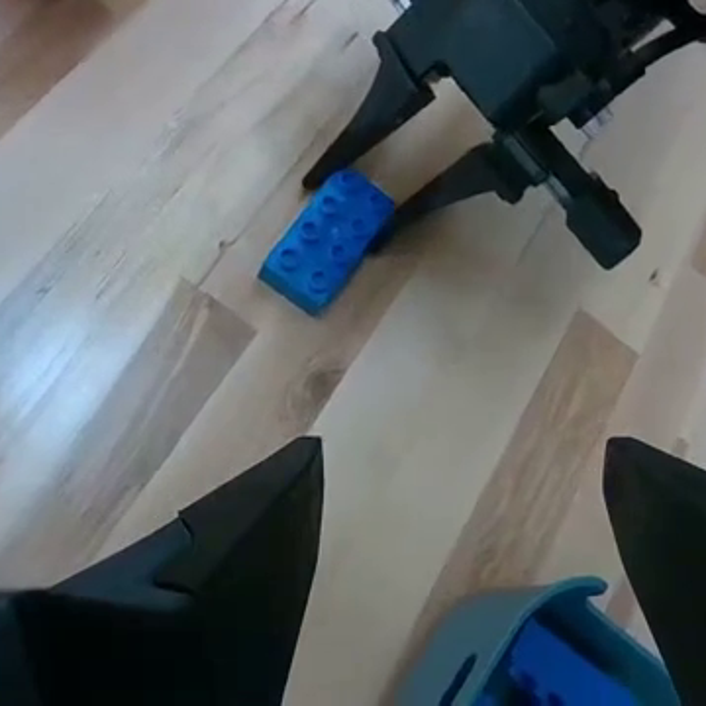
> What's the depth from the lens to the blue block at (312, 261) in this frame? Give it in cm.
Looks like 28.2 cm.
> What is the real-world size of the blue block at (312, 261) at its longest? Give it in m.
Somewhere around 0.066 m.
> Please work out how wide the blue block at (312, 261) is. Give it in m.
Something like 0.033 m.
